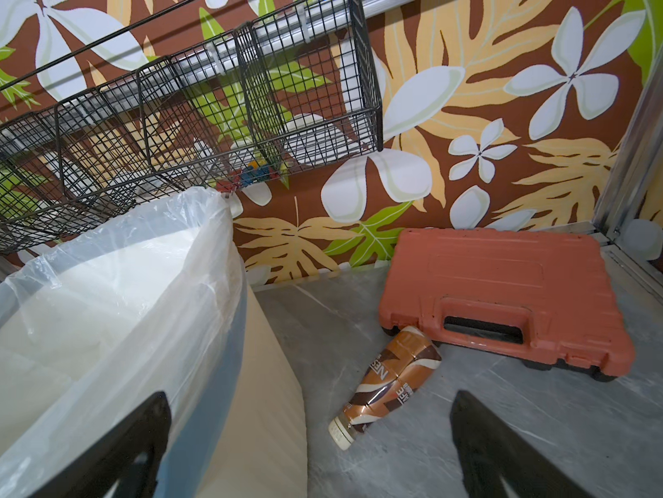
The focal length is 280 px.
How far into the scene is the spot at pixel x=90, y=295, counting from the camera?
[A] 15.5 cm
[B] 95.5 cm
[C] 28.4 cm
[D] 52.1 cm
[C]

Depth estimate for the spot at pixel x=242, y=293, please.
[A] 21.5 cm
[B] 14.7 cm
[A]

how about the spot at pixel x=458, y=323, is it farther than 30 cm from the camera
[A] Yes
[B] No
[A]

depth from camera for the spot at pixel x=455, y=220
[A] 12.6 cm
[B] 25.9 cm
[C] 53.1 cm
[C]

